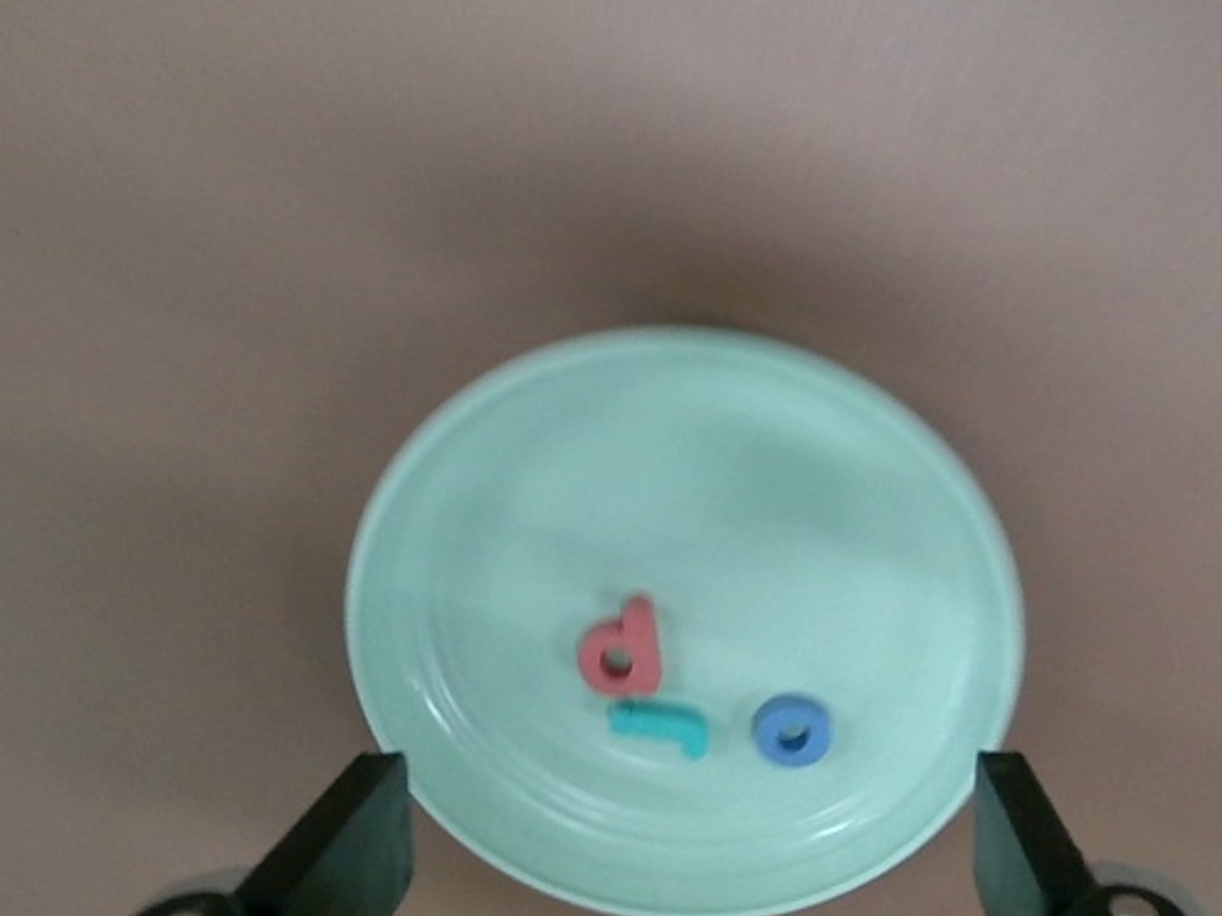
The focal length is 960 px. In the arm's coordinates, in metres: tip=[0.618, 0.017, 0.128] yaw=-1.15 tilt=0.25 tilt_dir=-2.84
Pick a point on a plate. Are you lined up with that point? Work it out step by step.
Plate: pixel (712, 475)
Spot straight below the gripper: (732, 476)
Error right in the picture ≈ -0.005 m
Error up in the picture ≈ 0.000 m
Picture right, in the arm's axes = (cos(yaw), sin(yaw)) = (cos(-1.15), sin(-1.15)) = (0.408, -0.913)
Picture up, in the arm's axes = (-sin(yaw), cos(yaw)) = (0.913, 0.408)
Move = error right * picture right + error up * picture up = -0.005 * (0.408, -0.913) + 0.000 * (0.913, 0.408) = (-0.002, 0.005) m
New position = tip + move = (0.618, 0.017) + (-0.002, 0.005) = (0.616, 0.022) m
Length of the move = sqrt((-0.002)^2 + 0.005^2) = 0.005 m
Lined up (within 0.02 m)? 0.005 < 0.02, so yes
